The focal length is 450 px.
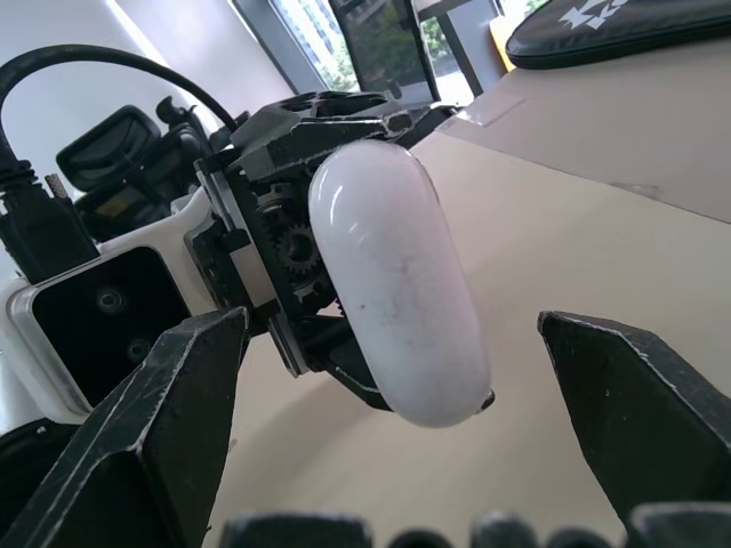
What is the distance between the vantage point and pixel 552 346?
0.096 metres

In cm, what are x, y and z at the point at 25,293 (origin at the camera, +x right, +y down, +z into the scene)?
(-9.2, 0.5, 11.8)

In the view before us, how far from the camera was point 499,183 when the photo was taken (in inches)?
16.41

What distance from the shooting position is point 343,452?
0.953 ft

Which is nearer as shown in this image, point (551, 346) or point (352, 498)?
point (551, 346)

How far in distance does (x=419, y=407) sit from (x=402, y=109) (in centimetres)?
6.3

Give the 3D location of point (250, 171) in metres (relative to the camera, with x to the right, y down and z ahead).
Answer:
(-0.032, -0.029, 0.123)

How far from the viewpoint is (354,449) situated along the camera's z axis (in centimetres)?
28.7

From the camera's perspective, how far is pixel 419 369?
7.8cm

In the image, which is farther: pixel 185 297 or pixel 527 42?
pixel 527 42

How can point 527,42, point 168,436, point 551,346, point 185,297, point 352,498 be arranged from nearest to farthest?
point 168,436, point 551,346, point 185,297, point 352,498, point 527,42

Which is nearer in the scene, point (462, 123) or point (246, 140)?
point (246, 140)

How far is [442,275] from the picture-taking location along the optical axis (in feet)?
0.256

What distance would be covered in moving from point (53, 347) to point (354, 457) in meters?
0.204

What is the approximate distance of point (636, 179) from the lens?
313mm

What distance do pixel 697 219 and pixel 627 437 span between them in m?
0.247

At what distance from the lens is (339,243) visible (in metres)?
0.078

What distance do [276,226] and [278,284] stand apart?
18 millimetres

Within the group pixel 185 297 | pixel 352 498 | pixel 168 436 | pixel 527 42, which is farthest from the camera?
pixel 527 42

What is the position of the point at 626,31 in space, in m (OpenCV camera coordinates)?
(0.254, -0.239, 0.435)

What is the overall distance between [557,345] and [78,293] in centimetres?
12.6

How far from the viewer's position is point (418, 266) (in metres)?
0.076

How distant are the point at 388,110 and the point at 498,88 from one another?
0.556 m
